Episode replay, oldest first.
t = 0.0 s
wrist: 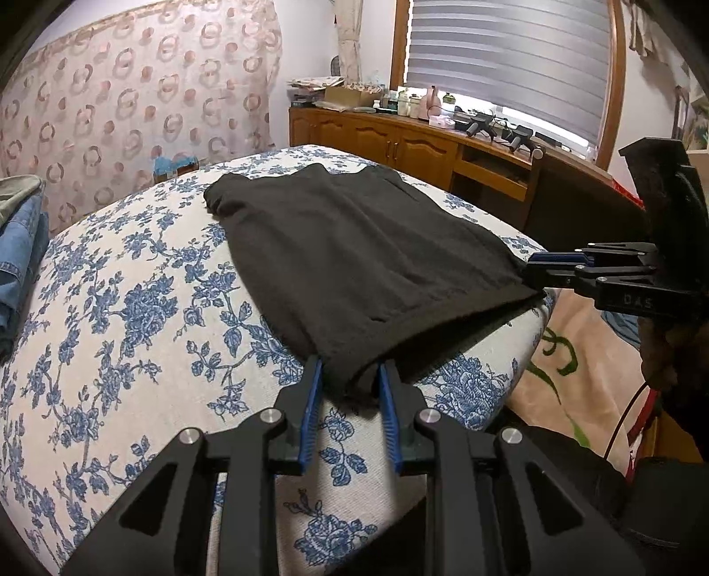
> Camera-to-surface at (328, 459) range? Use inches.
3.9
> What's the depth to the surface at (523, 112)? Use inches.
41.8
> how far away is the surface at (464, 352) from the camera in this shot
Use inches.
5.7
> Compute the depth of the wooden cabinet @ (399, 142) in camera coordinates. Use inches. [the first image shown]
51.3
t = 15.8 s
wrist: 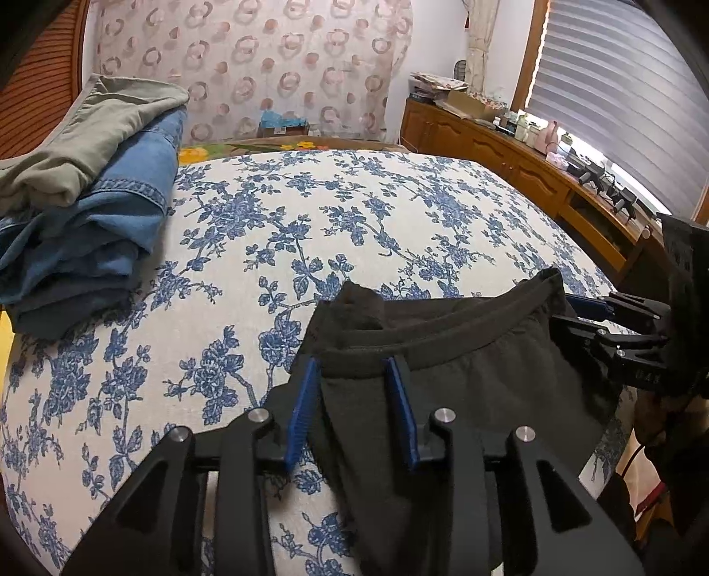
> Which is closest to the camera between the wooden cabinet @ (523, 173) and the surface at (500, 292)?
surface at (500, 292)
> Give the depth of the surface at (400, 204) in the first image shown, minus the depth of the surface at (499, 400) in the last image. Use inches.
5.6
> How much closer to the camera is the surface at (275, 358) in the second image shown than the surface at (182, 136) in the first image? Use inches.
50.8
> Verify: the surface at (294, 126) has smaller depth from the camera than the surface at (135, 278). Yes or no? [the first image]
no
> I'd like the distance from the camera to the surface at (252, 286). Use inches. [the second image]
6.5
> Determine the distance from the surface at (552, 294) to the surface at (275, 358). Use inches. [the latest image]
7.7
